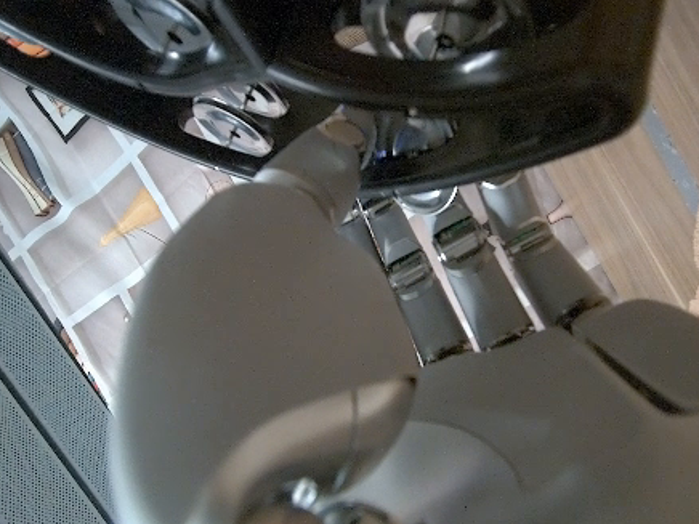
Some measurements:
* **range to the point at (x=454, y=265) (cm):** 12
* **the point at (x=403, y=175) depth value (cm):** 10
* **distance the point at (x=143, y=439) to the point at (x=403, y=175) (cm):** 8
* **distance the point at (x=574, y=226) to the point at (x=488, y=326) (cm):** 44
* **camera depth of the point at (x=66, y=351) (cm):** 138
